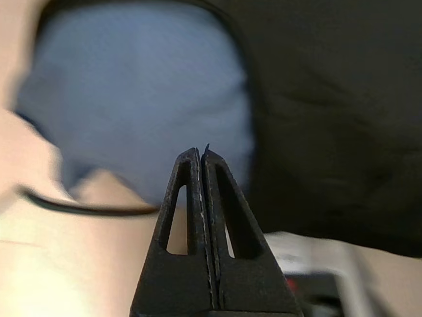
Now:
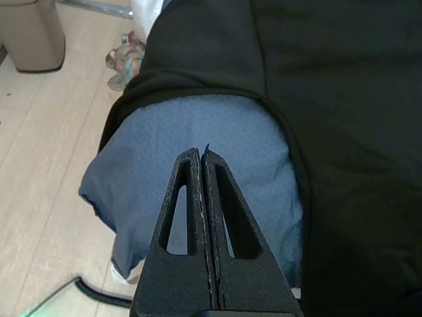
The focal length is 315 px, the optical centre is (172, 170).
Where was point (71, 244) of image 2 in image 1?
[12, 153]
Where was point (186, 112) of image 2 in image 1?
[129, 24]
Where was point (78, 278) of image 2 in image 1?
[25, 189]
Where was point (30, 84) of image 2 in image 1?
out of view
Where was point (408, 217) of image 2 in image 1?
[351, 151]
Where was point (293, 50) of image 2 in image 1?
out of view
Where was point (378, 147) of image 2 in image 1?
[338, 78]
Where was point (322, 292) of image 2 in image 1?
[262, 211]
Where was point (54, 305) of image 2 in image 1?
[1, 214]
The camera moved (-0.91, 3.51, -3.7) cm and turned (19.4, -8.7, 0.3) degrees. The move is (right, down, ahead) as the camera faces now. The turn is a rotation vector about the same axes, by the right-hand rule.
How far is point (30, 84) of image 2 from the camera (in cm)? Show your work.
In image 1: out of view, so can't triangulate
Depth ~ 119.6 cm
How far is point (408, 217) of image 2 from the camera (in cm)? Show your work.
In image 1: (351, 151)
Lens distortion: small
Corrected for the turn = (351, 151) rotated by (-19.4, 8.7, -0.3) degrees = (430, 263)
Shift in y = 263 - 217 = 46 px
Pixels from centre = 263 - 170 = 93 px
Depth = (focal length * move down - pixels from centre * move ahead) / shift = (315 * 3.51 - 93 * (-3.7)) / 46 = (1105.65 - (-344.1)) / 46 = 1449.75 / 46 = 31.5 cm
